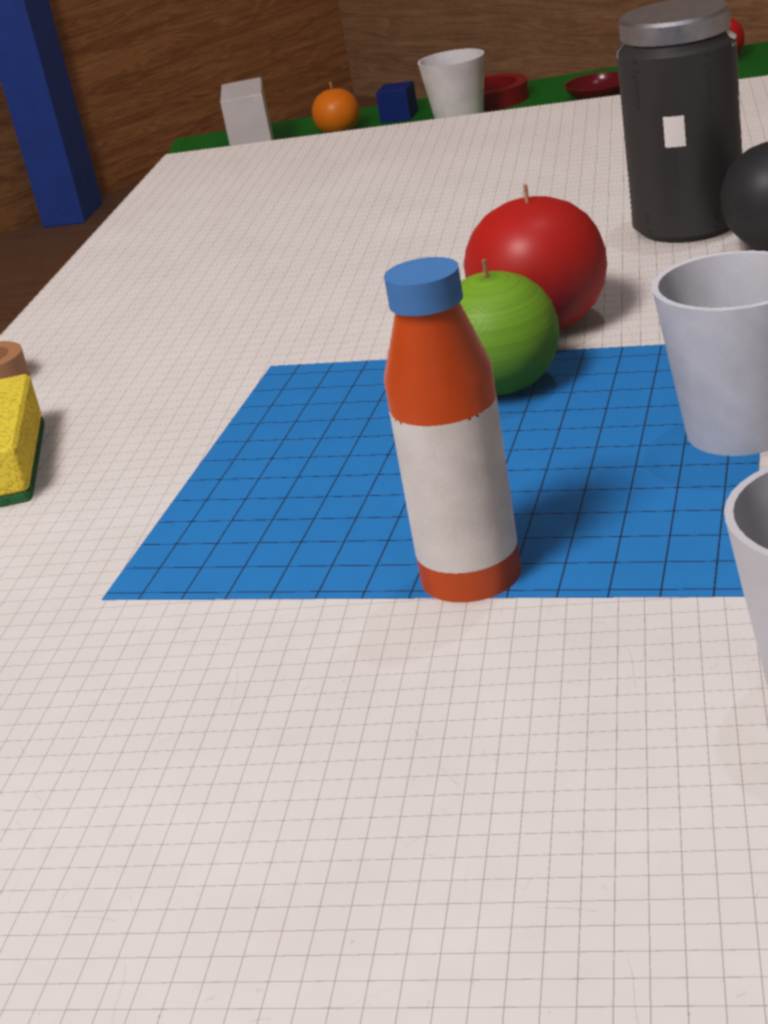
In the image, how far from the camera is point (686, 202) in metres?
0.95

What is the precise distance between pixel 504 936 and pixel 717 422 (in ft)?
1.04

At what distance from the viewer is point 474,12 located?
153.10 inches

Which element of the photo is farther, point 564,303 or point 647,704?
point 564,303

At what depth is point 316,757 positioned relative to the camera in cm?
56.1

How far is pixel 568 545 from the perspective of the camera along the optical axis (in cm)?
66.3

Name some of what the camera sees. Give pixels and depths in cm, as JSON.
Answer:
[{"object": "bottle", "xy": [448, 436], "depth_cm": 59.7}]

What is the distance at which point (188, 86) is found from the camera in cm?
397.4

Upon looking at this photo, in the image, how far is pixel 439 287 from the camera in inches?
22.67

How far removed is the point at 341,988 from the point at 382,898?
0.04 m

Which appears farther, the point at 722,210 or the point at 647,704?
the point at 722,210

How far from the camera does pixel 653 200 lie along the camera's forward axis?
960mm

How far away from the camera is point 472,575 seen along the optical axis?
2.064ft

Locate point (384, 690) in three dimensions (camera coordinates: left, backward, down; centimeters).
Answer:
(0.0, -59.1, 7.1)

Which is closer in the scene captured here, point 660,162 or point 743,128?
point 660,162

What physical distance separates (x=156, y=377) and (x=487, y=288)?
0.797ft

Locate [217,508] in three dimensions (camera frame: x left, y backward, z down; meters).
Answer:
(0.084, -0.751, -0.002)

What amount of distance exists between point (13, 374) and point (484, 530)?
43.3 cm
